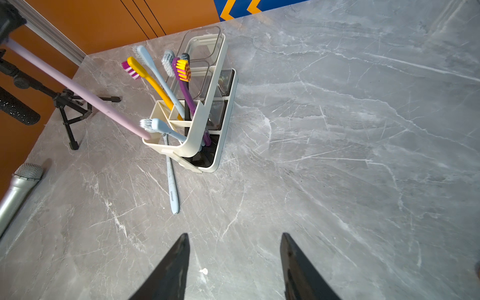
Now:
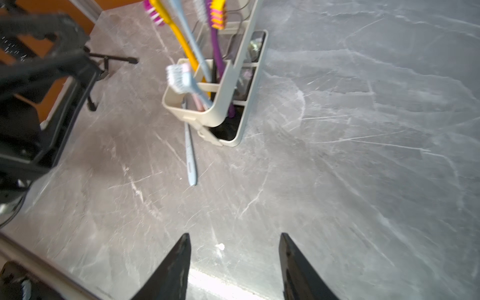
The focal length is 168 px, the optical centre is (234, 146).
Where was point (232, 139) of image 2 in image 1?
[210, 165]
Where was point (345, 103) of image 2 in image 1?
[304, 126]
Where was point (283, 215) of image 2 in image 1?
[260, 232]
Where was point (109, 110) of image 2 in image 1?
[92, 147]
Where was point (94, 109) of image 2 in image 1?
[76, 147]
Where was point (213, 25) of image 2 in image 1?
[180, 78]
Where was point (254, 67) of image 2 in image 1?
[226, 100]
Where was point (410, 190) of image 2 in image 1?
[362, 196]
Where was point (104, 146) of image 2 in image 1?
[86, 184]
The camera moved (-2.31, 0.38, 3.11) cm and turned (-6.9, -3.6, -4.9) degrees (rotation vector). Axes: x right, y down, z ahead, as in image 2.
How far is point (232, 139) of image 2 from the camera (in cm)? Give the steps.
Match in image 1: (210, 165)
Lens distortion: small
Without the rotation = (210, 165) rotated by (6.9, 3.6, 4.9) degrees = (220, 143)
Disparity in x = 220 - 232 = -12 px
Pixels from centre = 220 - 234 = -14 px
Depth = (focal length * move right - pixels from centre * move ahead) / disparity = (168 * (-2.31) - (-14) * 3.11) / (-12) = (-388.08 - (-43.54)) / (-12) = -344.54 / (-12) = 28.7 cm
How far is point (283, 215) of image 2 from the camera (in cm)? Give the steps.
Match in image 1: (260, 232)
Lens distortion: small, but non-square pixels can throw off triangulation
Depth: about 24.1 cm
